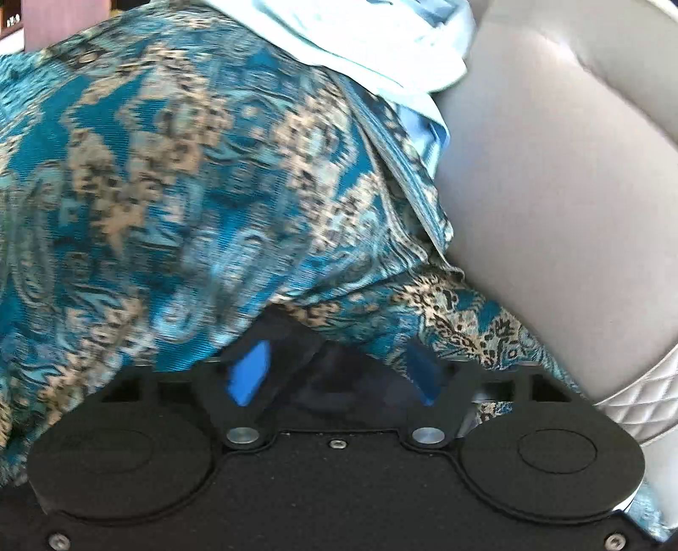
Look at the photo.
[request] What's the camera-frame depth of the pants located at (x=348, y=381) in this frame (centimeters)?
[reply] Roughly 18.5cm from the viewpoint.
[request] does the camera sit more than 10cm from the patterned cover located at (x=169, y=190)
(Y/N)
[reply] Y
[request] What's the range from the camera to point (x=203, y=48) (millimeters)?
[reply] Depth: 173mm.
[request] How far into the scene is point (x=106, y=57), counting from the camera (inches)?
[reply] About 5.4in from the camera.
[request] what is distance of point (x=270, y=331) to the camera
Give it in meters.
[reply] The camera is 0.195m from point (x=270, y=331).
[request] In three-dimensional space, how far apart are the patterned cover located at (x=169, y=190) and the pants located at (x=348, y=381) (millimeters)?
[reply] Best guess: 154mm.
